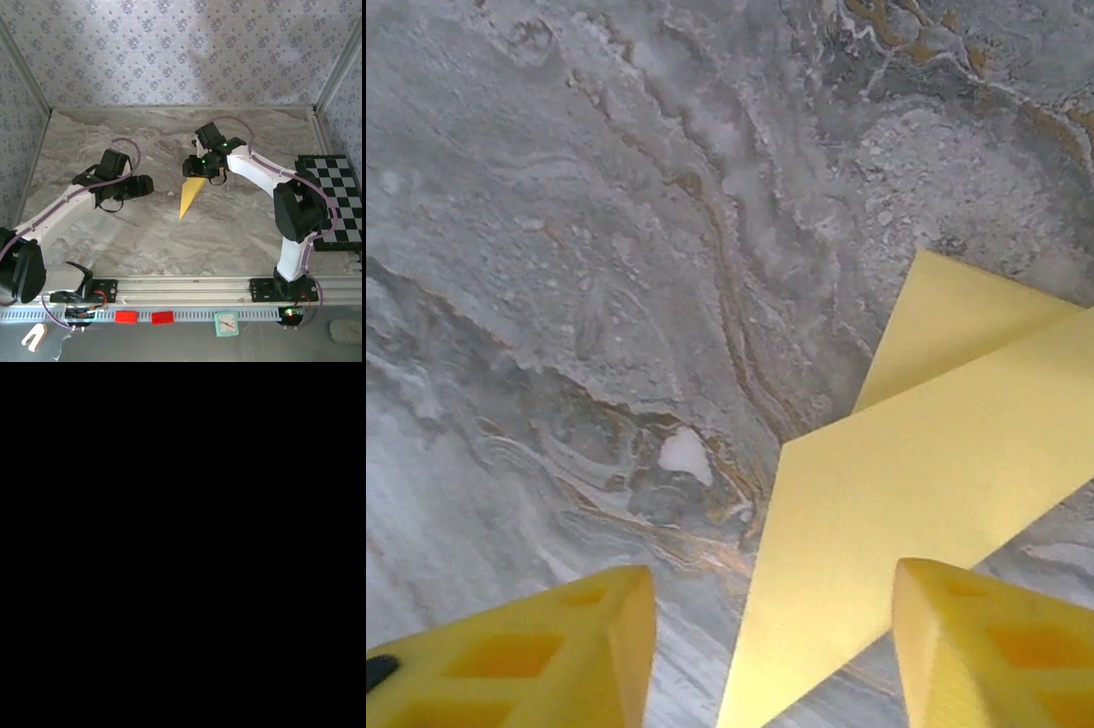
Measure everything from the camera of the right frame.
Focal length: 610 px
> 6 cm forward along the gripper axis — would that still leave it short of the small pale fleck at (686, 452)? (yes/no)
Yes.
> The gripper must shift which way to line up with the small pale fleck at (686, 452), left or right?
Easy: left.
